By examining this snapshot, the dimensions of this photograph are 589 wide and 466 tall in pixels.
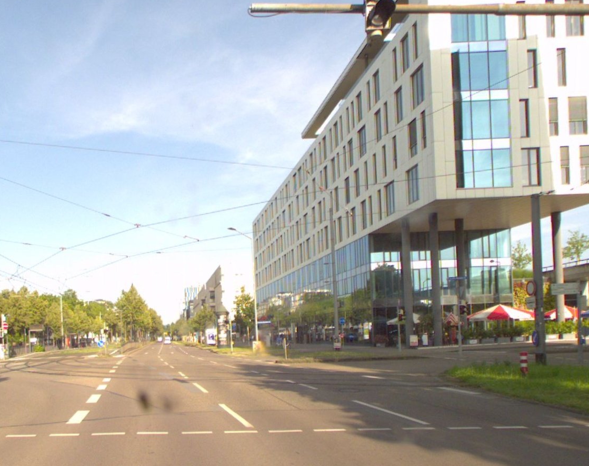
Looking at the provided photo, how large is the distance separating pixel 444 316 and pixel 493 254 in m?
10.2

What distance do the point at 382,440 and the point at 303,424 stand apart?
1.54 meters

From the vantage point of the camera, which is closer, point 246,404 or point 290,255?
point 246,404

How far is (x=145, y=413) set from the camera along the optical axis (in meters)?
9.31

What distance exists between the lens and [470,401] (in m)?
11.6

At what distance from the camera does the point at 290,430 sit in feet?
25.4

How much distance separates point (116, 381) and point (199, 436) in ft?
33.0

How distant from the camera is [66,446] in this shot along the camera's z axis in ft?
20.1

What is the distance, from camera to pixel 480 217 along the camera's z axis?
50005mm

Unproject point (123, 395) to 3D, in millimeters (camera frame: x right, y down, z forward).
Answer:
(-4284, 3999, 12039)

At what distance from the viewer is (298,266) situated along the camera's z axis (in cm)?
7782

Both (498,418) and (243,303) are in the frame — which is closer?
(498,418)

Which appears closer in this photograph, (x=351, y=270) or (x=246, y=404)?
(x=246, y=404)

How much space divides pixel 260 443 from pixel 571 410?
6.44 metres

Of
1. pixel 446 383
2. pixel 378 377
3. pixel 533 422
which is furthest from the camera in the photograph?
pixel 378 377

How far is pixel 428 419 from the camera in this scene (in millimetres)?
9230

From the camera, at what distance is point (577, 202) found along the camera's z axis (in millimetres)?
47619

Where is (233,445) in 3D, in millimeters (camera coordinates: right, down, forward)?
(-773, 2789, 6550)

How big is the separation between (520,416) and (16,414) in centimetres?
928

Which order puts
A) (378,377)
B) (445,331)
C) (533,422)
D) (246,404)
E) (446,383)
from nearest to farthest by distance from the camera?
(533,422), (246,404), (446,383), (378,377), (445,331)

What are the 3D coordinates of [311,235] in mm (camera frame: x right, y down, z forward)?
(1757, 452, 71325)

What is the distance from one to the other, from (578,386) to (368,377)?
5475 mm

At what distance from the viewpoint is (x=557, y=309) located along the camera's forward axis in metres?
53.3
